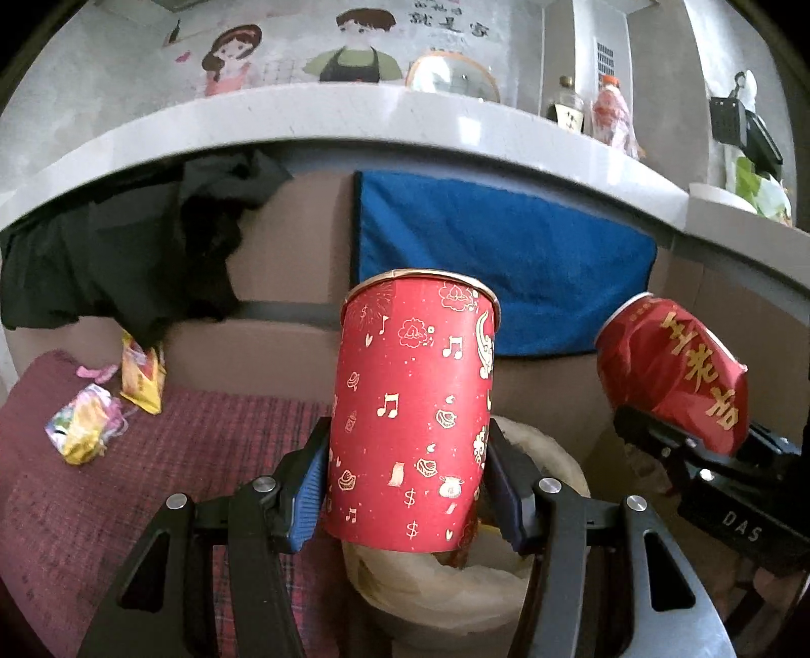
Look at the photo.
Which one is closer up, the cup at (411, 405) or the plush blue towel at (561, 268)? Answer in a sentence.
Of the plush blue towel at (561, 268) and the cup at (411, 405), the one nearer the lens is the cup.
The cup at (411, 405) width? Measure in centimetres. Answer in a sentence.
A grasp on the cup at (411, 405) requires a jaw opening of about 5.1 cm.
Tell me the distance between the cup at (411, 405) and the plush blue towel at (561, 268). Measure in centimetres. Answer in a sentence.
Taking depth into account, the cup at (411, 405) and the plush blue towel at (561, 268) are 26.4 cm apart.
